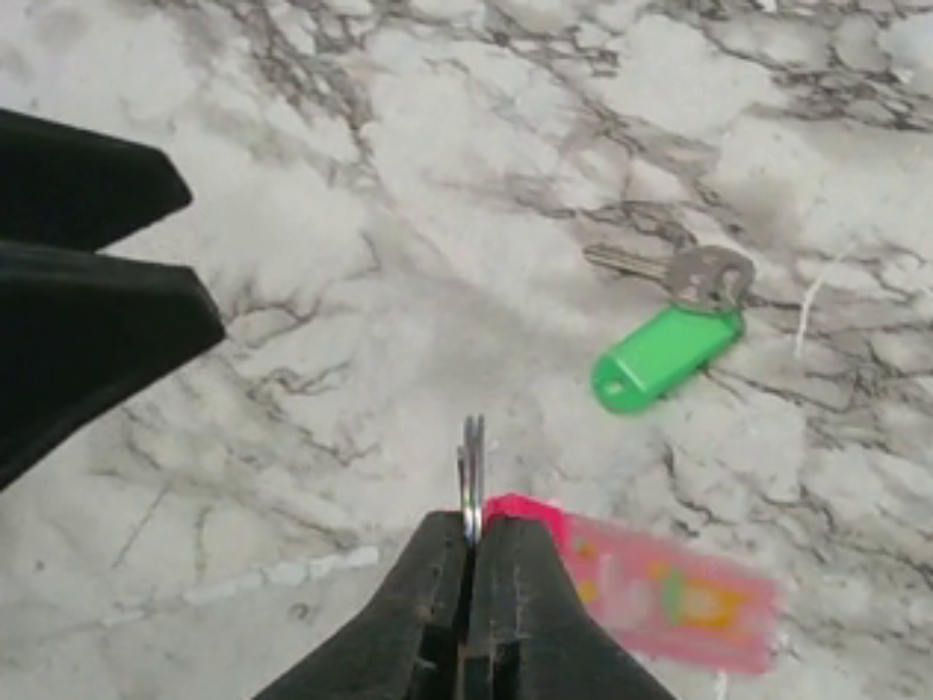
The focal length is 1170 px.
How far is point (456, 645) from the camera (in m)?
0.101
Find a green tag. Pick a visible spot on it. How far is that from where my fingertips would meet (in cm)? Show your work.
Where the fingertips would meet: pixel (480, 538), depth ≈ 14.9 cm
Green tag: pixel (677, 344), depth ≈ 34.0 cm
Ahead = object depth − fingertip depth = 34.0 − 14.9 = 19.1 cm
Right of the fingertips ≈ 4.9 cm
Down from the fingertips ≈ -3.3 cm
Total distance = √(ahead² + right² + down²) = √(19.1² + 4.9² + (-3.3)²) = 20.0 cm
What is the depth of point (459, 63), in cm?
41.4
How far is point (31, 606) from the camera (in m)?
0.363
